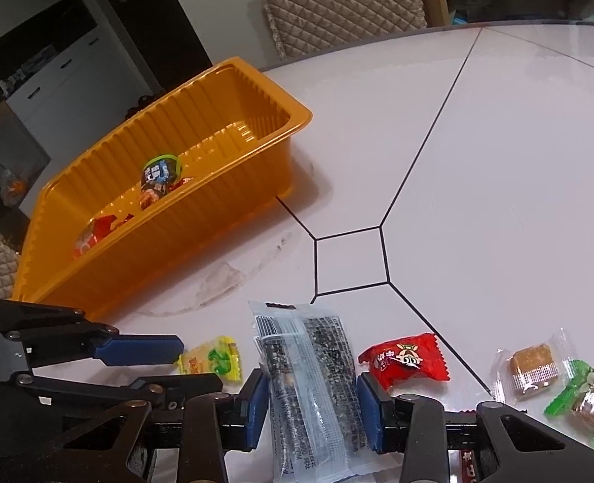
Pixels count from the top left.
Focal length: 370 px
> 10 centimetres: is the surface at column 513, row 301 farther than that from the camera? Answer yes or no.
Yes.
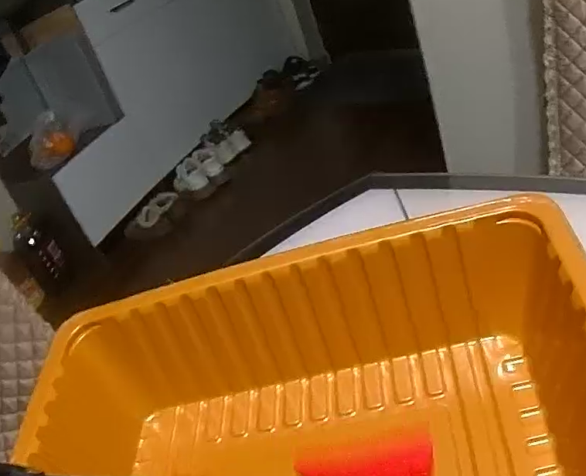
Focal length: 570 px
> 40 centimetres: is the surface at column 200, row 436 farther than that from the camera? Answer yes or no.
No.
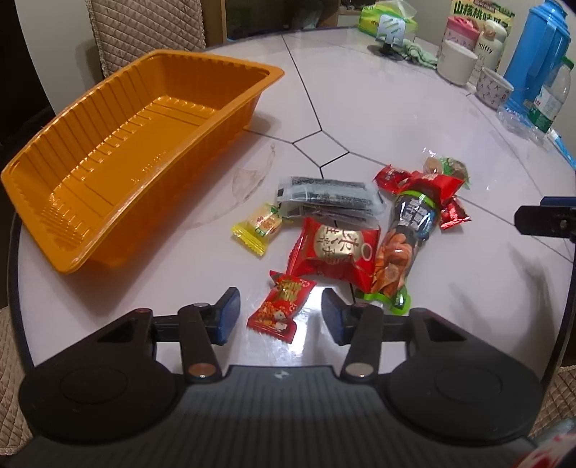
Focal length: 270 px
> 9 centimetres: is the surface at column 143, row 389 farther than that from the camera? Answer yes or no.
No.
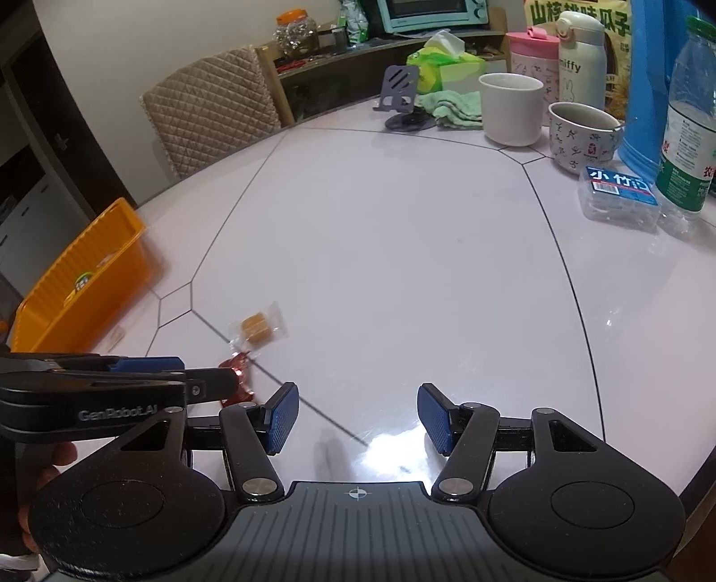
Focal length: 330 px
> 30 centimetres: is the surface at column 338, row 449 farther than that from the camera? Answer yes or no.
No.
